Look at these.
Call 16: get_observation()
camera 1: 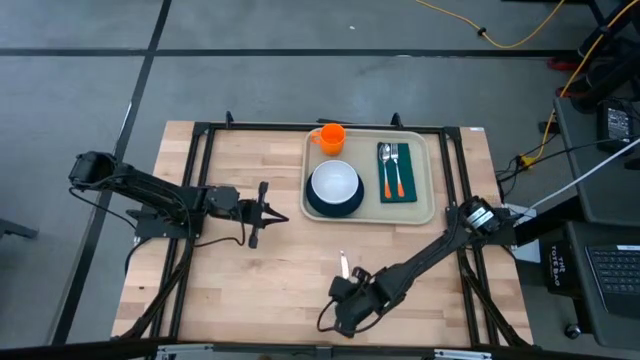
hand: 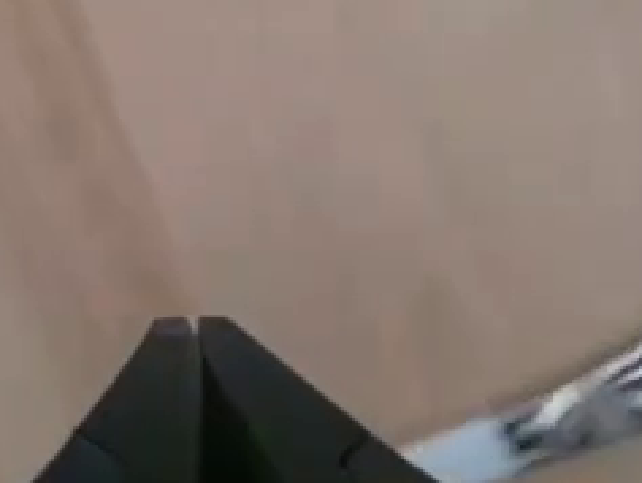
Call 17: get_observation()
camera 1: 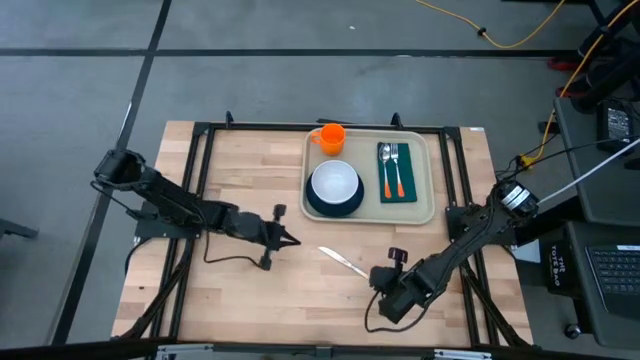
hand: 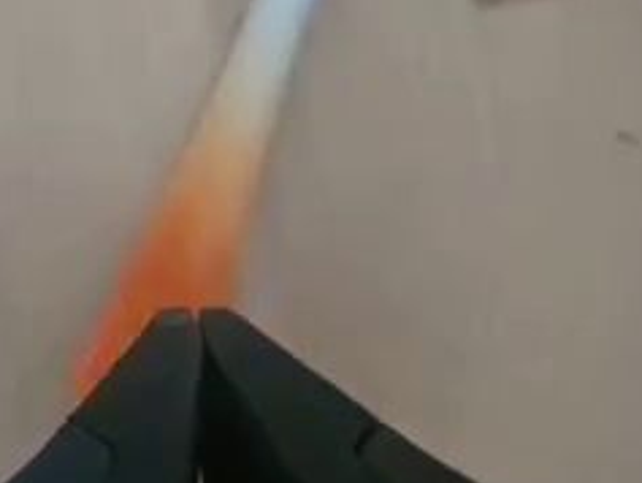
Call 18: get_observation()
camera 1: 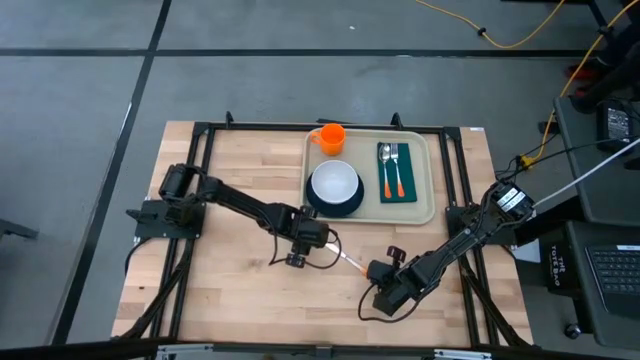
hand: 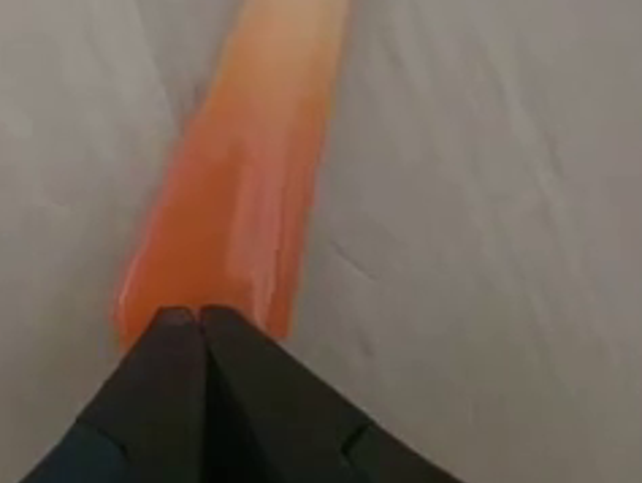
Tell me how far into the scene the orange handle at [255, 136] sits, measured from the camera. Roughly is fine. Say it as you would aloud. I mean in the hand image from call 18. One hundred nine millimetres
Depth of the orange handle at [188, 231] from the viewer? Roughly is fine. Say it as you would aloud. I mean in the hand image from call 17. One hundred forty-one millimetres
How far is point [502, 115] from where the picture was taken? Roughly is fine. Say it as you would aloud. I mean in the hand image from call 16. One hundred forty-three millimetres
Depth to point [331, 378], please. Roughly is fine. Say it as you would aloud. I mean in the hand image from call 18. One hundred eight millimetres
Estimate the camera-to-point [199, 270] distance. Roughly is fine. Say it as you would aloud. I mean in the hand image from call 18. One hundred seven millimetres
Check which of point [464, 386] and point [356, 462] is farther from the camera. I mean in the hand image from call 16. Point [464, 386]
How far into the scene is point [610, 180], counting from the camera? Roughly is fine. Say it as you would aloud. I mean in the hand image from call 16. One hundred forty-two millimetres
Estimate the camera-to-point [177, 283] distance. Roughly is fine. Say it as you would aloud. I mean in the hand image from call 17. One hundred forty-one millimetres
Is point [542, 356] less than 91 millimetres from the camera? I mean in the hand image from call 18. No
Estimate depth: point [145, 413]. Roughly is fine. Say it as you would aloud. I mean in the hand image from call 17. Seventy-six millimetres
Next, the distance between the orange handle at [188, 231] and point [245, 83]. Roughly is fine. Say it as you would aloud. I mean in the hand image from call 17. Twenty-six millimetres
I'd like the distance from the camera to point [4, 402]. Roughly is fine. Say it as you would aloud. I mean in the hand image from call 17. One hundred thirty-two millimetres
